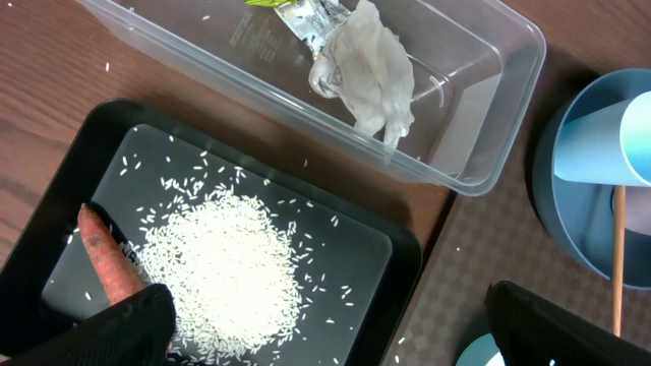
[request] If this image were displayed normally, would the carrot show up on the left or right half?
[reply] Left
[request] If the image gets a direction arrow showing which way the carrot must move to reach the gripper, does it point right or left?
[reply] Right
